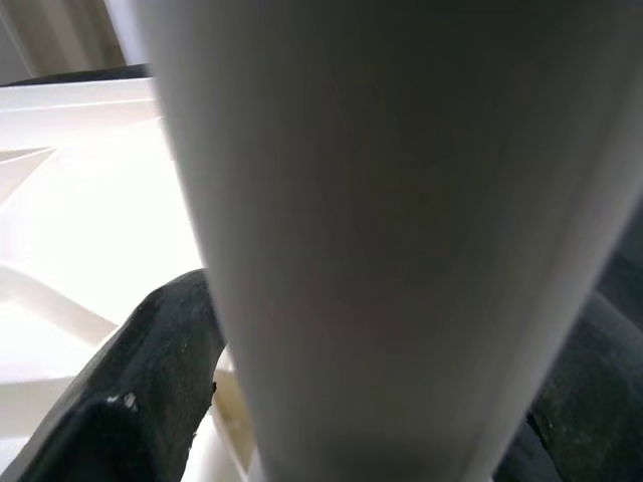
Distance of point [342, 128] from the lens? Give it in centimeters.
4.5 cm.
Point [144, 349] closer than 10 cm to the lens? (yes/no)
Yes.
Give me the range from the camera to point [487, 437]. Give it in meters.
0.068 m.
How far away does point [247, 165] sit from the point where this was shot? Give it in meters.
0.053 m.
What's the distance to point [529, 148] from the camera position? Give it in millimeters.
47 mm.
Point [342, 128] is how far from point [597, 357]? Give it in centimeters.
5.5 cm.
